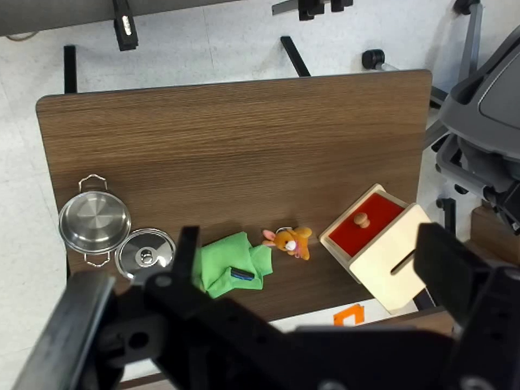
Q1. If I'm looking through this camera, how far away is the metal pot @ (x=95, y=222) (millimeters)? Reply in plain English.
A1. The depth of the metal pot @ (x=95, y=222) is 608 millimeters.

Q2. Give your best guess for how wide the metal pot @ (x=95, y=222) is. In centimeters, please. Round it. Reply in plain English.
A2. Edge to edge, the metal pot @ (x=95, y=222) spans 10 centimeters.

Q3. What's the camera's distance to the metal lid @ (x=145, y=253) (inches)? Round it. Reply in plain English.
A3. The distance between the lens and the metal lid @ (x=145, y=253) is 25 inches.

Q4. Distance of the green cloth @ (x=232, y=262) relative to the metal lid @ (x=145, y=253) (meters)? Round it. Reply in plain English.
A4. In the real scene, the metal lid @ (x=145, y=253) and the green cloth @ (x=232, y=262) are separated by 0.14 meters, point to point.

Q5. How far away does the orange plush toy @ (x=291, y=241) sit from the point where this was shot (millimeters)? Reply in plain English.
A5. The distance between the lens and the orange plush toy @ (x=291, y=241) is 677 millimeters.

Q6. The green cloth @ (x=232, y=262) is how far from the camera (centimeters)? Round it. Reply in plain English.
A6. The distance from the camera to the green cloth @ (x=232, y=262) is 66 centimeters.

